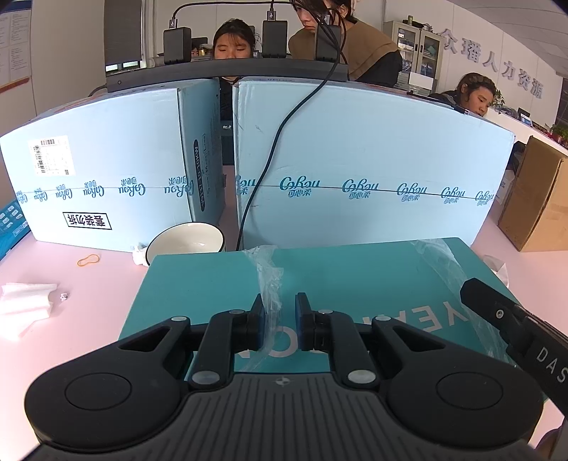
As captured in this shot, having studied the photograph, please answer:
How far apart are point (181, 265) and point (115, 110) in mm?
247

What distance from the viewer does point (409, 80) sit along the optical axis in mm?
1758

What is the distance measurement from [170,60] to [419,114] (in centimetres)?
38.2

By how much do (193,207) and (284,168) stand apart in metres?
0.141

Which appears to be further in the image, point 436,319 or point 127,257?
point 127,257

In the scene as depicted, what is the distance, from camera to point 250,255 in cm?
20.2

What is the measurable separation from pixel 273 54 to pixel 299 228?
271mm

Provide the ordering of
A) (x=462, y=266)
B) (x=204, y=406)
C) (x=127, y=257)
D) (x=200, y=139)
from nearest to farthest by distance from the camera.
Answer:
(x=204, y=406) < (x=462, y=266) < (x=200, y=139) < (x=127, y=257)

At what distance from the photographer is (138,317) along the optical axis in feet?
0.488

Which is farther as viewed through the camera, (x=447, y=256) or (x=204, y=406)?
(x=447, y=256)

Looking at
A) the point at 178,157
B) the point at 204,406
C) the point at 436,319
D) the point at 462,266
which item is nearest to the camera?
the point at 204,406

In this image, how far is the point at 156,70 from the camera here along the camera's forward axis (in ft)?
1.080

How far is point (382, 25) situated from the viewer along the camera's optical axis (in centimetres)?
256.6

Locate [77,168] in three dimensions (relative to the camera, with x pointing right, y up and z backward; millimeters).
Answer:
(-329, 111, -321)

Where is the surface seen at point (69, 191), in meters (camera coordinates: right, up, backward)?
(-0.371, 0.082, -0.347)

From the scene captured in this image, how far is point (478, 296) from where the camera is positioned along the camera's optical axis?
0.124m

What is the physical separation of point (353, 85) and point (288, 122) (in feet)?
0.358

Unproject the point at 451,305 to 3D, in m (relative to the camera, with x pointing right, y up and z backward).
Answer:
(0.122, -0.049, -0.160)

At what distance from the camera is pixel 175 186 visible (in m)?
0.339

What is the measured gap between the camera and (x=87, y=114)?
26.6cm

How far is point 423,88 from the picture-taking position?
1.749 meters

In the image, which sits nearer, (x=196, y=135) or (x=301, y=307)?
(x=301, y=307)

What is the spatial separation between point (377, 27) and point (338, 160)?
3818 mm
